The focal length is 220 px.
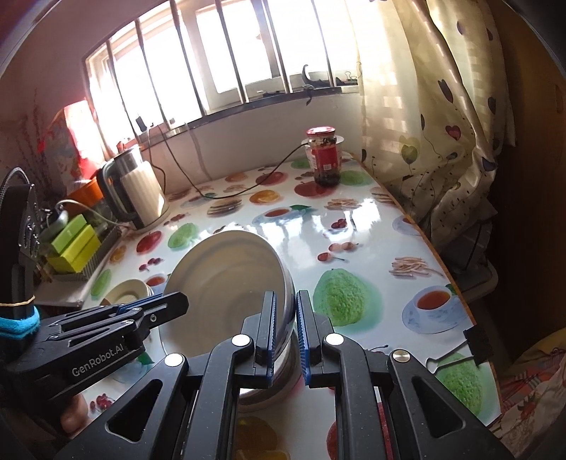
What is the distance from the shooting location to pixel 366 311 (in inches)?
9.70

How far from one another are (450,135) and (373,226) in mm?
410

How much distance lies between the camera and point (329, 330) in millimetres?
87

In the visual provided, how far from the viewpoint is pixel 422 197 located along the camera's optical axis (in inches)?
18.94

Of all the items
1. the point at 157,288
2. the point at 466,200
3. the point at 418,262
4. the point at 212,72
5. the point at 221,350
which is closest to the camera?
the point at 221,350

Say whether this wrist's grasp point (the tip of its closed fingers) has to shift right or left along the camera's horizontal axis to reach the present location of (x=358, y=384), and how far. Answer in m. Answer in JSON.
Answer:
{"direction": "right", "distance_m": 0.022}

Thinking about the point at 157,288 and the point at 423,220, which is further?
the point at 423,220

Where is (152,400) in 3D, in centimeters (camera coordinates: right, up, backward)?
(-4.4, -5.4, -4.8)

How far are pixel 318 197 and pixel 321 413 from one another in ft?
1.34

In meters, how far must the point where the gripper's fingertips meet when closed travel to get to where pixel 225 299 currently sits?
0.05

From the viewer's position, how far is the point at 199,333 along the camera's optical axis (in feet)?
0.50

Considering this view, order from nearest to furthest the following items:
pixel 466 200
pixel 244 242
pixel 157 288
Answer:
pixel 244 242 < pixel 157 288 < pixel 466 200

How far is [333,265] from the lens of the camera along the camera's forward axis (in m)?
0.32

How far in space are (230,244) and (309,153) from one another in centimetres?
45.0

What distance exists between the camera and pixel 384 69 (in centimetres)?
36.9

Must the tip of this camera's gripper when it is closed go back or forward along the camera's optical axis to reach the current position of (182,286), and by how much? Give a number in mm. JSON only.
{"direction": "forward", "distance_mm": 28}

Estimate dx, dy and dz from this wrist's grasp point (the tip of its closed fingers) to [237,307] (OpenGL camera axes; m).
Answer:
(-0.035, -0.014, -0.027)

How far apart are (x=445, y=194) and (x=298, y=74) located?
0.58 m

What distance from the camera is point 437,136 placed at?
1.410 feet

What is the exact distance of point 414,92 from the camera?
1.169ft

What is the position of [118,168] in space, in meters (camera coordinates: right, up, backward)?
(-0.434, 0.189, -0.433)

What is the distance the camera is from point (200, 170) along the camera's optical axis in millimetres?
701

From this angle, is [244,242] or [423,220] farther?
[423,220]

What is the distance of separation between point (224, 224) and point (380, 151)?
46.0cm

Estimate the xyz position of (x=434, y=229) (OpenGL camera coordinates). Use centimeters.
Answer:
(40.4, 3.0, -47.7)

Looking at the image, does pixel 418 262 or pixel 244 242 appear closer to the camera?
pixel 244 242

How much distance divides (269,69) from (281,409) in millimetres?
864
